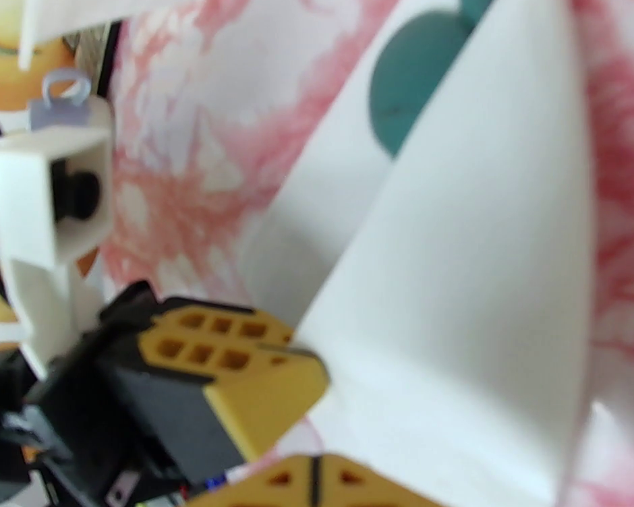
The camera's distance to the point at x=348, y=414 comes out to 17.1 centimetres.
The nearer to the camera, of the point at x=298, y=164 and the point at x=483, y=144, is the point at x=483, y=144.
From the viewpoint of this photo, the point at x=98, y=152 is 14.4 centimetres away.
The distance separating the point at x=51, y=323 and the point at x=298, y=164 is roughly 12.3 centimetres.
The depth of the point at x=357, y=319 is 14.7 centimetres.
